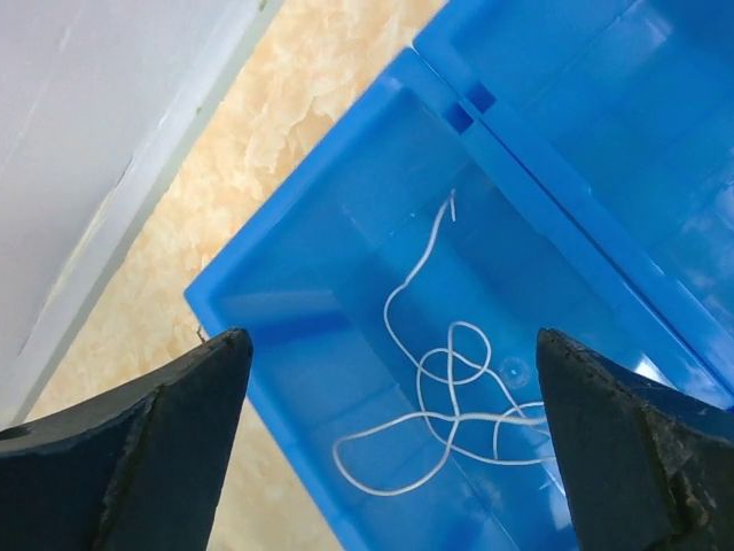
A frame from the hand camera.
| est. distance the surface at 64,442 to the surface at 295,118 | 302 millimetres |
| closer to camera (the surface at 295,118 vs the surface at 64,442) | The surface at 64,442 |
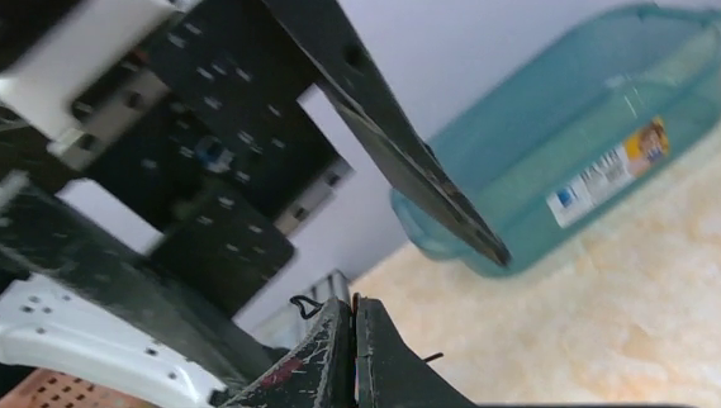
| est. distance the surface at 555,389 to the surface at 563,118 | 382 millimetres |
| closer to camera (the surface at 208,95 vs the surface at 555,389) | The surface at 208,95 |
